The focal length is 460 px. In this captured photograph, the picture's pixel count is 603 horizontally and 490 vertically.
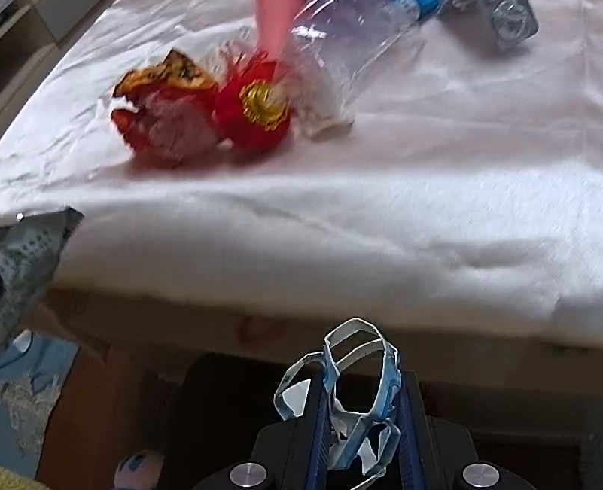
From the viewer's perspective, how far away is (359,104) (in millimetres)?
217

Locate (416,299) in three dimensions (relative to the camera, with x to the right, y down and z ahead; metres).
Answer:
(0.041, 0.020, 0.163)

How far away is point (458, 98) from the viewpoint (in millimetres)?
202

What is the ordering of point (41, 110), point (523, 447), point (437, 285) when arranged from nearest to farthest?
point (437, 285)
point (41, 110)
point (523, 447)

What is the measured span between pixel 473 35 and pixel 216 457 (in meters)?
0.321

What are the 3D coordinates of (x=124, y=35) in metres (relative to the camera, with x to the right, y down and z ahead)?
(-0.161, -0.186, 0.363)

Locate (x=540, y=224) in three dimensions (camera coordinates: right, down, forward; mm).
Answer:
(86, -8, 152)

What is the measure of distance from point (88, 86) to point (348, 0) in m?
0.223

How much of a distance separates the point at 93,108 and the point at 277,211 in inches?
7.76

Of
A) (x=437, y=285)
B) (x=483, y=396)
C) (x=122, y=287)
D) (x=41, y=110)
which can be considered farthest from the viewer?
(x=41, y=110)

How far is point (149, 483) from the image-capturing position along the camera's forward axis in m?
0.450

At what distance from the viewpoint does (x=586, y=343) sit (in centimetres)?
14.0

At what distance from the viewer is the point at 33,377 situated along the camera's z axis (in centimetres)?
69.3

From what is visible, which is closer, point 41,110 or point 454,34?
point 454,34

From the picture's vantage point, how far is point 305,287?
180mm

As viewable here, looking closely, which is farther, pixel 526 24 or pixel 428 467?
pixel 526 24

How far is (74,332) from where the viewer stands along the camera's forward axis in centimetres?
42.8

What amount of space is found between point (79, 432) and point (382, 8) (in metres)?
0.684

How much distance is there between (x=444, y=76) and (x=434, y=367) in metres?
0.185

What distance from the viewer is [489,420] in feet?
1.182

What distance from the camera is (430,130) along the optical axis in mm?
193

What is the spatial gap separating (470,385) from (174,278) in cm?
19.9

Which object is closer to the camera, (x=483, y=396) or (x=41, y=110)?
(x=483, y=396)
